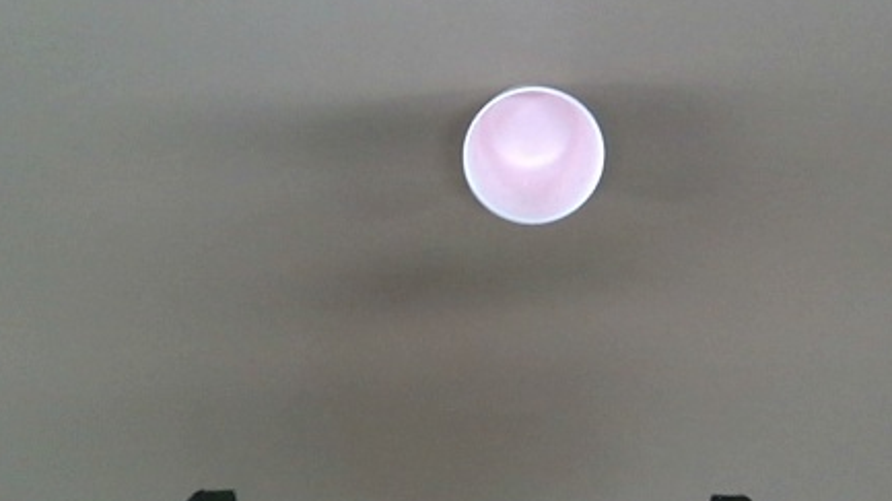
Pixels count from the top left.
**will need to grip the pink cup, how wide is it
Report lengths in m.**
0.09 m

